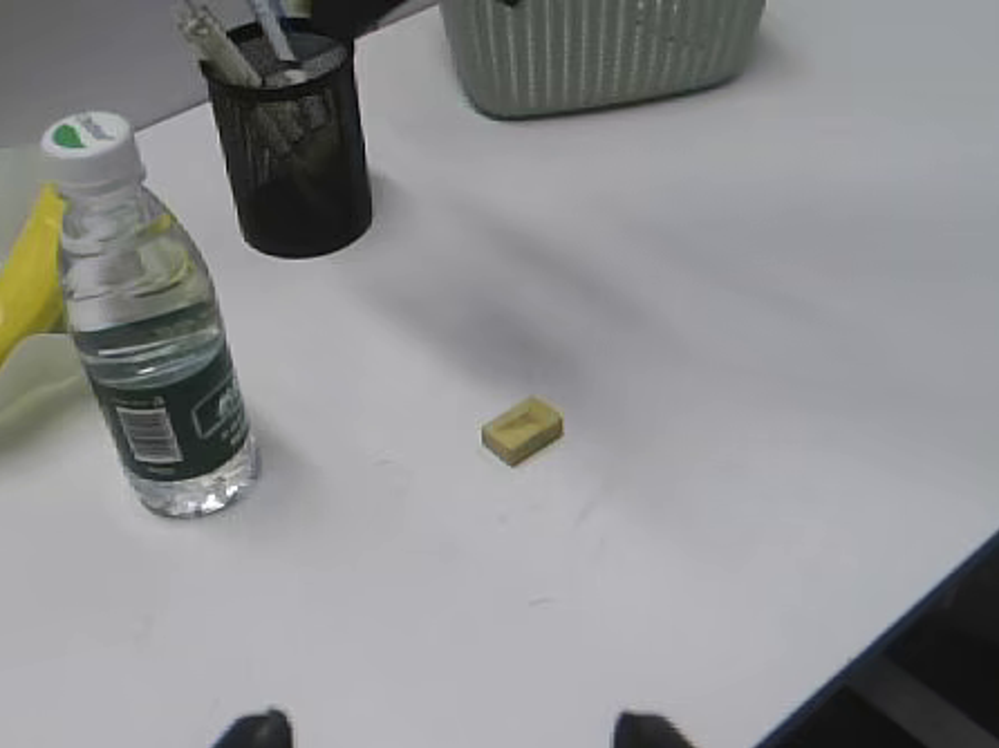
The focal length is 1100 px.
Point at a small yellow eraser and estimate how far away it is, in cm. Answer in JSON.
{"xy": [534, 424], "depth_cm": 49.4}
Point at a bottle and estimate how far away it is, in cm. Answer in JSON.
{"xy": [144, 323], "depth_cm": 41.4}
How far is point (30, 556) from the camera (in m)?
0.480
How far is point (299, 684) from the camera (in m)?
0.422
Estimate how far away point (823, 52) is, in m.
0.729
